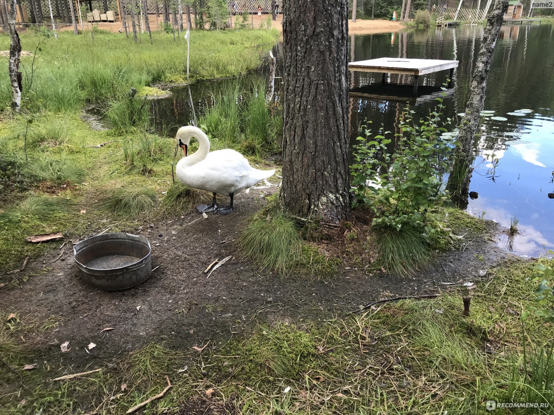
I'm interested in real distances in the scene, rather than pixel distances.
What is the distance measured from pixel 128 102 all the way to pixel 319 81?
18.9ft

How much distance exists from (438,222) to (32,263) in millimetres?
3809

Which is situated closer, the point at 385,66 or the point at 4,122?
the point at 4,122

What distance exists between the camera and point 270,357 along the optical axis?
2316 mm

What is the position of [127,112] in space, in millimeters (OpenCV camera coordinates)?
(-2927, -1855, 7398)

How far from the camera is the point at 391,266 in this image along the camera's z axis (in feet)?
10.5

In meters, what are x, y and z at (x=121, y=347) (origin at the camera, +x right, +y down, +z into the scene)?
(-1.01, 0.90, 2.45)

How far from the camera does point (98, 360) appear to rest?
2.34 m

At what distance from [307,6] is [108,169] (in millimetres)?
3834

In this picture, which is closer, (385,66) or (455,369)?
(455,369)

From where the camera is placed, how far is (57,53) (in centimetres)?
1315

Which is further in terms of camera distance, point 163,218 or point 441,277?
point 163,218

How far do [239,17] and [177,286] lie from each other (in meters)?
39.4

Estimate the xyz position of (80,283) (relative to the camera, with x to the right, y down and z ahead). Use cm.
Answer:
(-160, 62, 308)

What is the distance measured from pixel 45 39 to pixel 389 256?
67.5 feet

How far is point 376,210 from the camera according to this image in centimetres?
347

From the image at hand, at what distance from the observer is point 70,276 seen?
10.4 feet

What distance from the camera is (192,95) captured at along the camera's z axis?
11719 millimetres

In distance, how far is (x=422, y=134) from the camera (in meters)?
3.37

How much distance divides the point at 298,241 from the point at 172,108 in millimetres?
8133

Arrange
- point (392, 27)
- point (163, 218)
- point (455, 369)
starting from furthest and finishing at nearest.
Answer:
1. point (392, 27)
2. point (163, 218)
3. point (455, 369)

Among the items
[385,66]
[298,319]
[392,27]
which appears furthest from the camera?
[392,27]

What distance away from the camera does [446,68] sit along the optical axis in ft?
43.6
